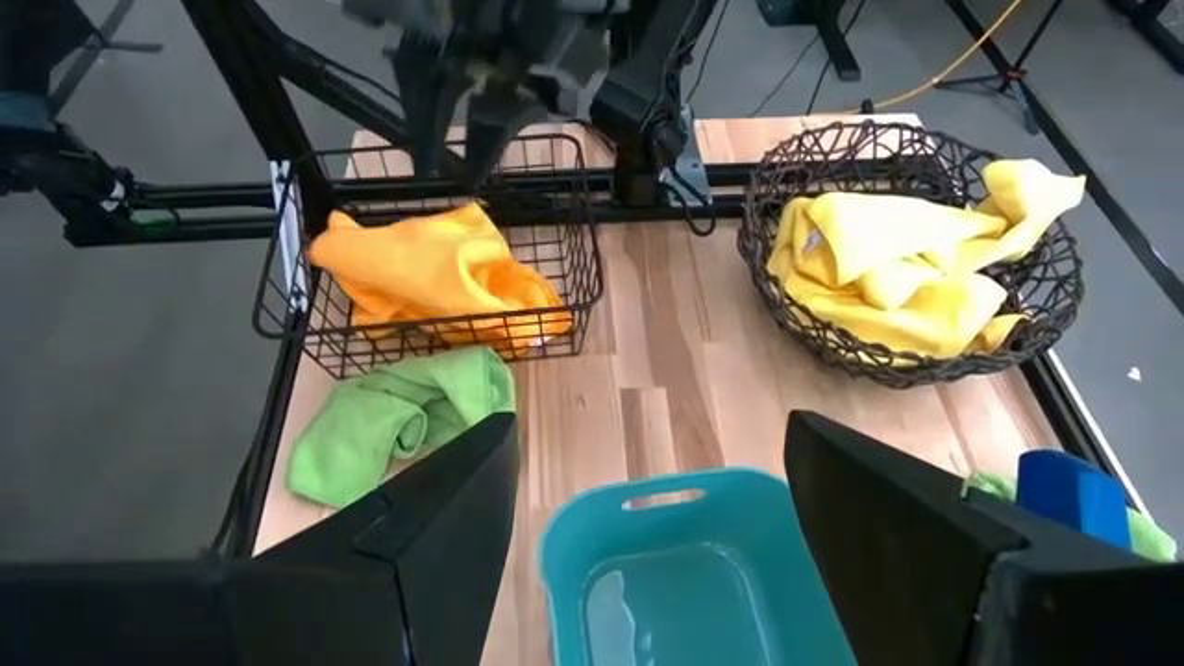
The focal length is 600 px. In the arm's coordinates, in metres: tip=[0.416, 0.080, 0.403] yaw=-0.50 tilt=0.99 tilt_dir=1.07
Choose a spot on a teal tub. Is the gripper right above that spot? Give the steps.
Teal tub: at (676, 554)
Where the gripper would land: below the image
Gap right in the image ≈ 0.045 m
Gap up in the image ≈ 0.095 m
Image right, in the arm's axes = (cos(yaw), sin(yaw)) = (cos(-0.50), sin(-0.50)) = (0.878, -0.479)
Image up, in the arm's axes = (-sin(yaw), cos(yaw)) = (0.479, 0.878)
Move = gap right × image right + gap up × image up = 0.045 × (0.878, -0.479) + 0.095 × (0.479, 0.878) = (0.085, 0.062) m
New position = tip + move = (0.416, 0.080) + (0.085, 0.062) = (0.501, 0.142) m
Distance to move = √(0.085² + 0.062²) = 0.105 m
Lined up (within 0.02 m)? 0.105 ≥ 0.02, so no
